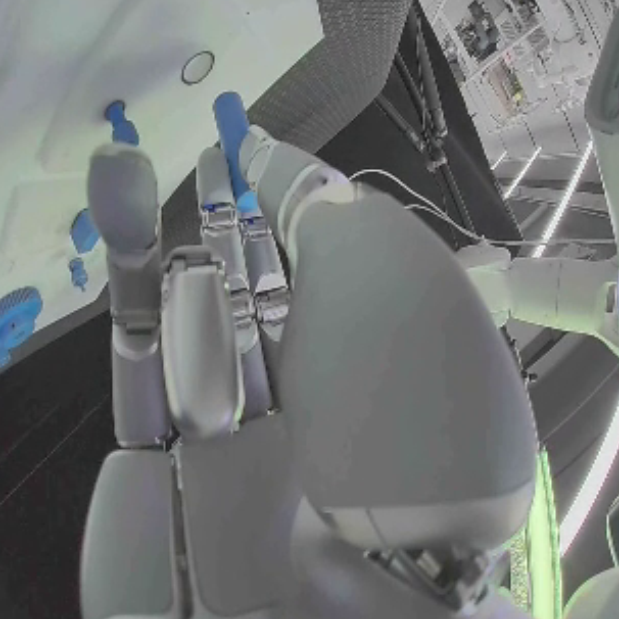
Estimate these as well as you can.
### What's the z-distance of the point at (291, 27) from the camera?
Around 0.152 m.

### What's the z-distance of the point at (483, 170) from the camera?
Around 1.192 m.

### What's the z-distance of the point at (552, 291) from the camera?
Around 0.327 m.

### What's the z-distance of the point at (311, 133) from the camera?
Around 0.449 m.

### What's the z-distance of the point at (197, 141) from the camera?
Around 0.203 m.

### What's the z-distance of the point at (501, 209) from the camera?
Around 1.266 m.

